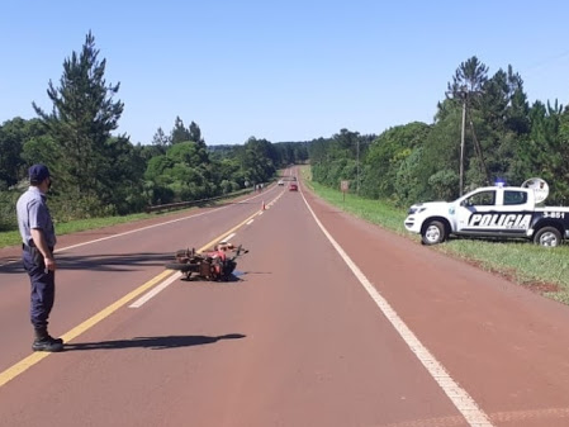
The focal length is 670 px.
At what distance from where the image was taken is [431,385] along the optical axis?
569 cm

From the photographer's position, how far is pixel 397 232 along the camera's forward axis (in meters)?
26.8

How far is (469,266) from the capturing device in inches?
596

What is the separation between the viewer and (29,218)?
261 inches

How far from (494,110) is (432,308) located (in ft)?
238

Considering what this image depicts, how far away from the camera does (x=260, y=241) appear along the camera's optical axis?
21.5 m

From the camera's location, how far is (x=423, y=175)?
187 ft

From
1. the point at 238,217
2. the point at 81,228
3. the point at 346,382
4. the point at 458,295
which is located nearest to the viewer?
the point at 346,382

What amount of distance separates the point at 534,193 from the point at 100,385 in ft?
57.4

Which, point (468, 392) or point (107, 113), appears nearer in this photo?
point (468, 392)

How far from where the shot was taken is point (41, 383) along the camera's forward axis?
5716 mm

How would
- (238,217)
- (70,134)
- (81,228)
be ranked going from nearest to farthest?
1. (81,228)
2. (238,217)
3. (70,134)

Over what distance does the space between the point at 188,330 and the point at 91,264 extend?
7718 mm

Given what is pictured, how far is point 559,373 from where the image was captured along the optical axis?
611 cm

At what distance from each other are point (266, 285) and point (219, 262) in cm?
101

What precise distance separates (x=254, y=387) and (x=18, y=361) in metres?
2.38

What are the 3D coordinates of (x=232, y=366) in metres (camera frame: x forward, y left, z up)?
(6.33, 0.49, -1.44)

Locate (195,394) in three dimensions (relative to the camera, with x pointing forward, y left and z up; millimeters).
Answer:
(5450, 715, -1462)

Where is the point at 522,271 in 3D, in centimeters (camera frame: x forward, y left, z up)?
(1336, -478, -117)

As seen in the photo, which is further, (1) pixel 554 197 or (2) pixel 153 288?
(1) pixel 554 197

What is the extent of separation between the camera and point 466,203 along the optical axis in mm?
21121

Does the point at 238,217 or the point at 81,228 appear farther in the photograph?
the point at 238,217

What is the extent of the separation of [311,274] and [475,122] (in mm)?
48730
